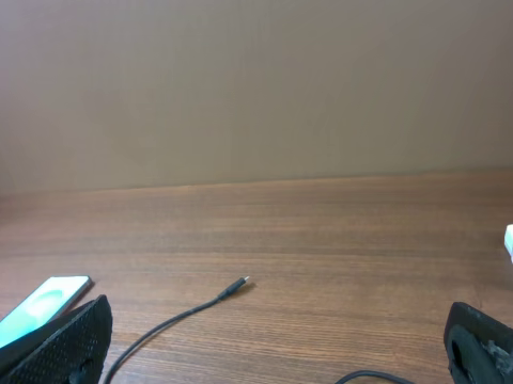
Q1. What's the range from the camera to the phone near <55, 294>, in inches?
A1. 16.7 in or so.

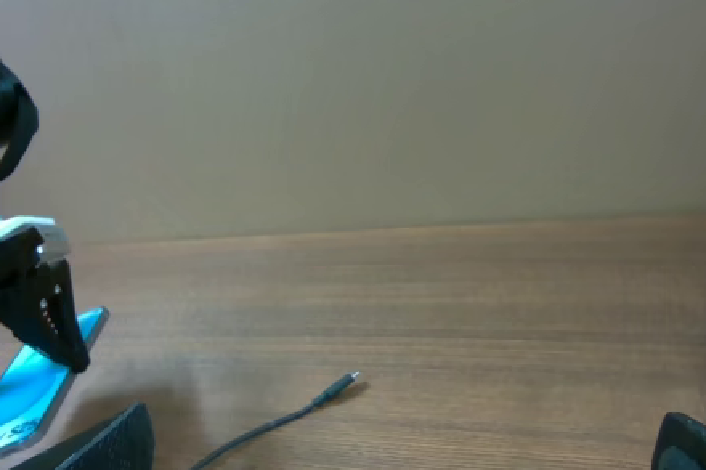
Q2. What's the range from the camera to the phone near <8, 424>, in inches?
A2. 12.6 in or so.

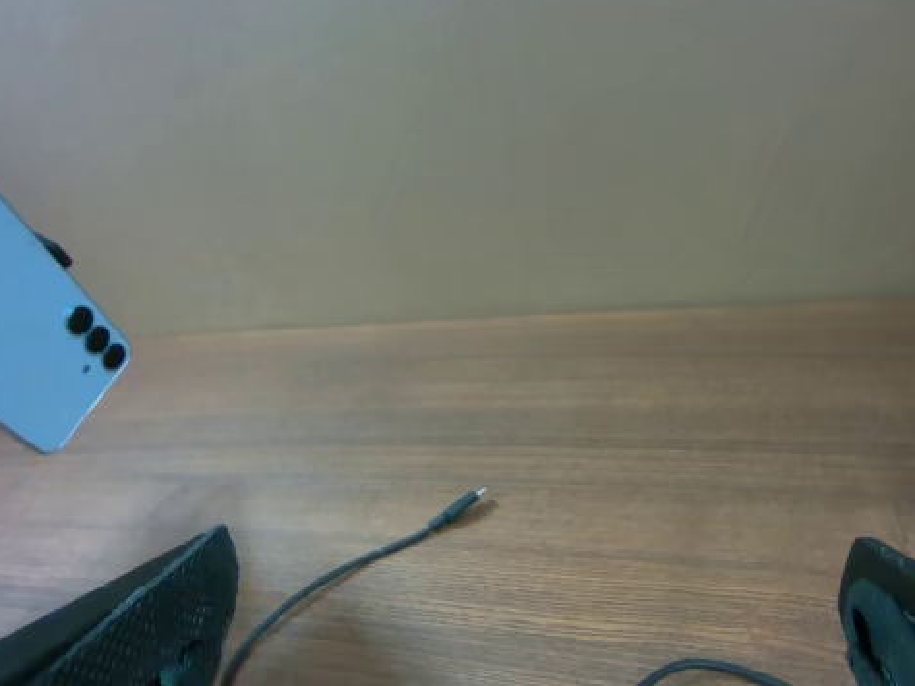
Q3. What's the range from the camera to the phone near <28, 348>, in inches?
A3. 10.9 in or so.

